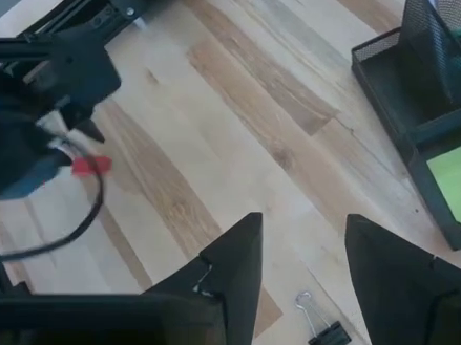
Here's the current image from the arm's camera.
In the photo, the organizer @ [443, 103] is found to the right of the gripper.
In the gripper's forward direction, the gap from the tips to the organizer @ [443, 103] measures 0.21 m.
